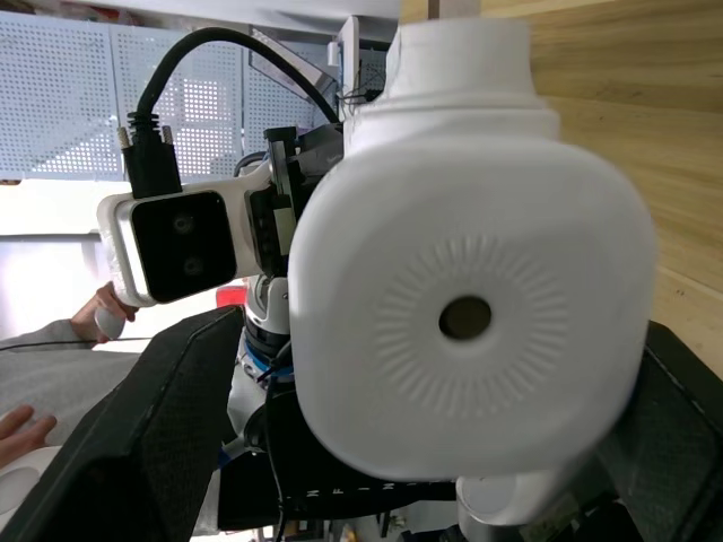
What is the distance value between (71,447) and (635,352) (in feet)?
0.287

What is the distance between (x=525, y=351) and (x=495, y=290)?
0.48 inches

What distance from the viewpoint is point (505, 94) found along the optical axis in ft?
0.227

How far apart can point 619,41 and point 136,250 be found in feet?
0.993

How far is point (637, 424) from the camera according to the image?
71mm

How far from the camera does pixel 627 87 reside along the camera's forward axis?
271 millimetres

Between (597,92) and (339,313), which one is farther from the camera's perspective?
(597,92)

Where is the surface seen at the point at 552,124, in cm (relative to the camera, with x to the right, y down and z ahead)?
(3.2, -2.5, 7.3)

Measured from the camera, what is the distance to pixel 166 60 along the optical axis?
0.179 m

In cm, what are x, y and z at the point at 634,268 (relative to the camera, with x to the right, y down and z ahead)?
(4.3, -0.1, 6.8)

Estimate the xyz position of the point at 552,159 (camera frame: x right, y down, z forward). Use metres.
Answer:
(0.028, -0.016, 0.063)

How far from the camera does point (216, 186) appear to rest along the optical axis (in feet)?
0.637

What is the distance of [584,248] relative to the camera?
2.56 inches

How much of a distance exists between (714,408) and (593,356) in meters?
0.016

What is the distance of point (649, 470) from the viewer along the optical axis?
6.9 centimetres

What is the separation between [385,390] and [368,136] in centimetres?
4.3

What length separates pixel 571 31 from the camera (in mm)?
307

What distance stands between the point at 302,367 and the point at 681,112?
274mm

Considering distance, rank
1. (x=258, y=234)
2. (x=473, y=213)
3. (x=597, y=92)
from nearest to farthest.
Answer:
1. (x=473, y=213)
2. (x=258, y=234)
3. (x=597, y=92)

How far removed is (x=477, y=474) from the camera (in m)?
0.079

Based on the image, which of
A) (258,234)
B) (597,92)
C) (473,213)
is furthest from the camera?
(597,92)

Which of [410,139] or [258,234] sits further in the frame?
[258,234]

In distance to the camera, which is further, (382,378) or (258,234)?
(258,234)
